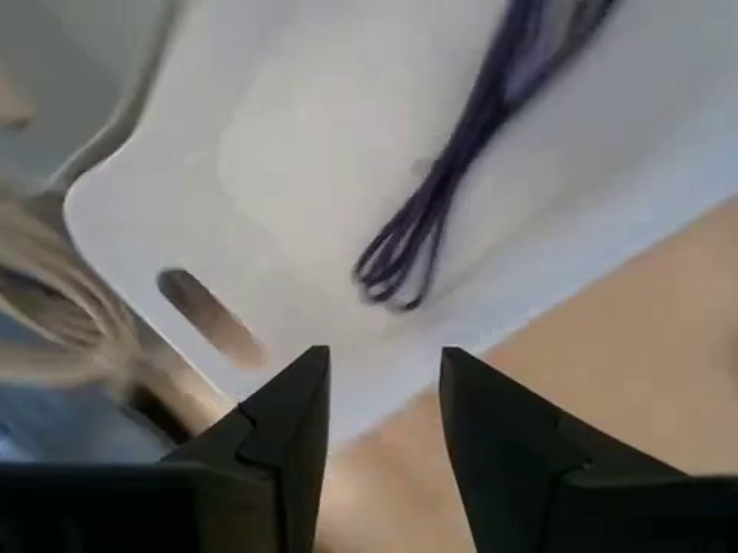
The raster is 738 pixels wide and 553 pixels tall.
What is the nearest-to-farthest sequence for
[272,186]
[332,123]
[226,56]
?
[226,56] < [332,123] < [272,186]

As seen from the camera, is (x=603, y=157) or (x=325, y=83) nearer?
(x=603, y=157)

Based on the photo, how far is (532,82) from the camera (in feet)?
0.554

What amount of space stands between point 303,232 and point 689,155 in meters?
0.154

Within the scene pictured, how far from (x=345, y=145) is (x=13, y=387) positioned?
284 mm

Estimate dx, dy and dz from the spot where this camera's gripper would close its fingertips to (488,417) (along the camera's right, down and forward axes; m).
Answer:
(0.016, 0.002, -0.030)

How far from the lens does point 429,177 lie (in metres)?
0.199

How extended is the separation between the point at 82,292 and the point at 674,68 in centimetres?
26.5

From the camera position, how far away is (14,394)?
31.5 cm

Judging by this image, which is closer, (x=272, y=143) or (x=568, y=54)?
(x=568, y=54)

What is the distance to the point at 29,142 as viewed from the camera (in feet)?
0.633

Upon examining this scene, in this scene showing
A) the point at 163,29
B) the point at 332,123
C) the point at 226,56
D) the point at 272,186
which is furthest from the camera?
the point at 272,186

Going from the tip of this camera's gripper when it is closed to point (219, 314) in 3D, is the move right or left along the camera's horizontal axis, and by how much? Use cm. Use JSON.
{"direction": "left", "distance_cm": 6.9}

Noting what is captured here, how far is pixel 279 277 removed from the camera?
0.239m

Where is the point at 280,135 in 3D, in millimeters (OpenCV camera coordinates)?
(-40, -63, 220)

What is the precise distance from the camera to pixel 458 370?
9.3cm

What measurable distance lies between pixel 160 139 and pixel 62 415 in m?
0.234

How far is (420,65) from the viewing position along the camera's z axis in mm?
183

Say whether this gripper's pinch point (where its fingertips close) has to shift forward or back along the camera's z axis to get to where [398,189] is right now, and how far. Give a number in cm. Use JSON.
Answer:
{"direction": "forward", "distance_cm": 9.9}

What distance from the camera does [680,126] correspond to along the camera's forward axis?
0.533ft

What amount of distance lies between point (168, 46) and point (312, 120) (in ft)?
0.216

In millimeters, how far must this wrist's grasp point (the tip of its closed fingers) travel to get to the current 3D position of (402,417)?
172

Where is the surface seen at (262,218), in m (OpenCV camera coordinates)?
(-0.053, -0.028, 0.244)

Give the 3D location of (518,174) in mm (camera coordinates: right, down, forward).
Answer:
(55, -38, 187)

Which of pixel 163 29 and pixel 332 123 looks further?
pixel 332 123

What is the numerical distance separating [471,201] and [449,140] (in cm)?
2.6

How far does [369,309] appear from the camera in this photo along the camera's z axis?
238 mm
